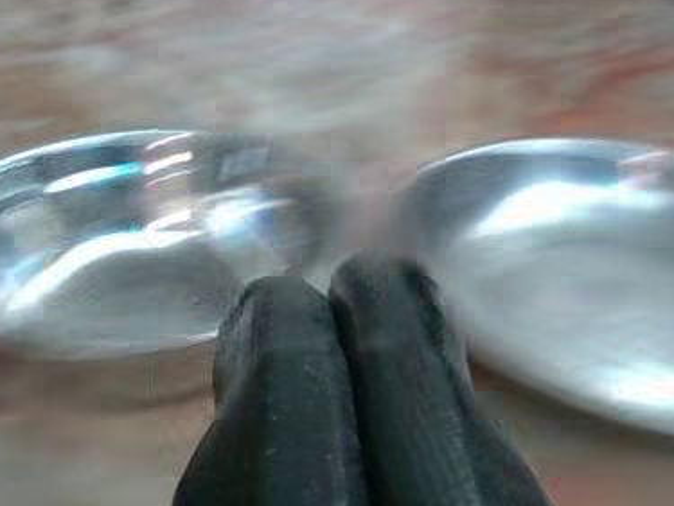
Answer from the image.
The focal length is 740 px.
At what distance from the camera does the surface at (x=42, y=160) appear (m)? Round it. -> approx. 0.28 metres
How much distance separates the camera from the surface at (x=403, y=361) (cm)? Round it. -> approx. 7 centimetres
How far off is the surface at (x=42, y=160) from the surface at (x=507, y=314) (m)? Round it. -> approx. 0.19 metres
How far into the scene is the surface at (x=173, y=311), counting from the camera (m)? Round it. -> approx. 0.27 metres
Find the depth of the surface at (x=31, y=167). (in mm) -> approx. 273 millimetres
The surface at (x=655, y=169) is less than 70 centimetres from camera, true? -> yes
